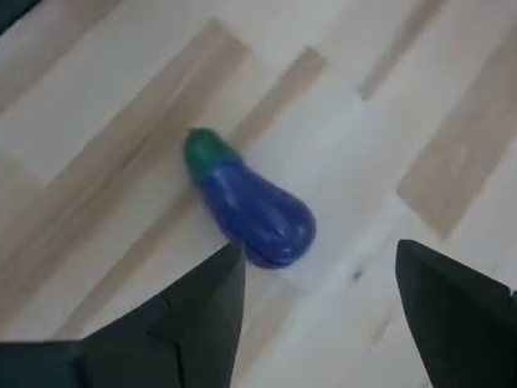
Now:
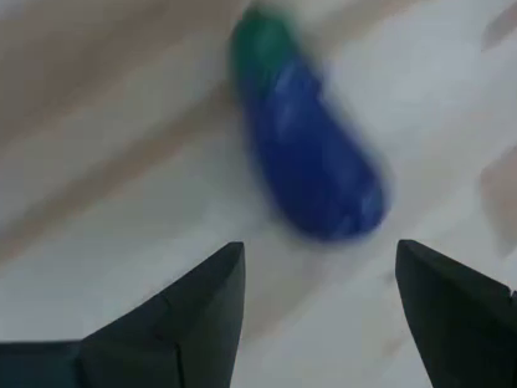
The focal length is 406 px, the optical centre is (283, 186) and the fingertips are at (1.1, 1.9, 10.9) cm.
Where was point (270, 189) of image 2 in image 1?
[236, 243]
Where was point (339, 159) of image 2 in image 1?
[267, 212]
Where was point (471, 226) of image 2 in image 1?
[405, 226]
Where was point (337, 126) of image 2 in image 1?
[261, 188]
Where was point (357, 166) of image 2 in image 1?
[284, 211]
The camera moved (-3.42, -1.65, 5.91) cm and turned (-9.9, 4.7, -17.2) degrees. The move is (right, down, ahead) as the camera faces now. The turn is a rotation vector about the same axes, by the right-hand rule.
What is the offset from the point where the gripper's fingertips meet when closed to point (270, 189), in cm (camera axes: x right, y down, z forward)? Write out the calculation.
Same point in image 1: (236, 243)
Lens distortion: small
Corrected for the turn = (236, 243) rotated by (9.9, -4.7, 17.2) degrees = (198, 152)
Shift in x = 198 - 270 = -72 px
Pixels from centre = 198 - 283 = -85 px
Depth = (focal length · move right - pixels from centre · move ahead) / shift = (406 · (-3.42) - (-85) · 5.91) / (-72) = (-1388.52 - (-502.35)) / (-72) = -886.17 / (-72) = 12.3 cm
Right of the camera = (x - centre x) · depth / focal length = (270 - 283) · 12.3 / 406 = -0.4 cm
Down from the camera = (y - centre y) · depth / focal length = (189 - 186) · 12.3 / 406 = 0.1 cm
From the fingertips = (right, down, depth) - fingertips = (-0.4, 0.1, 12.3) - (1.1, 1.9, 10.9) = (-1.5, -1.8, 1.4) cm
Between the fingers? no
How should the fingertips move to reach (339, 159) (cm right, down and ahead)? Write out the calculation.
Same point in image 1: (267, 212)
Lens distortion: small
Corrected for the turn = (267, 212) rotated by (9.9, -4.7, 17.2) degrees = (237, 132)
Shift in x = 237 - 339 = -102 px
Pixels from centre = 237 - 283 = -46 px
Depth = (focal length · move right - pixels from centre · move ahead) / shift = (406 · (-3.42) - (-46) · 5.91) / (-102) = (-1388.52 - (-271.86)) / (-102) = -1116.66 / (-102) = 10.9 cm
Right of the camera = (x - centre x) · depth / focal length = (339 - 283) · 10.9 / 406 = 1.5 cm
Down from the camera = (y - centre y) · depth / focal length = (159 - 186) · 10.9 / 406 = -0.7 cm
From the fingertips = (right, down, depth) - fingertips = (1.5, -0.7, 10.9) - (1.1, 1.9, 10.9) = (0.4, -2.6, 0.0) cm
Between the fingers? no
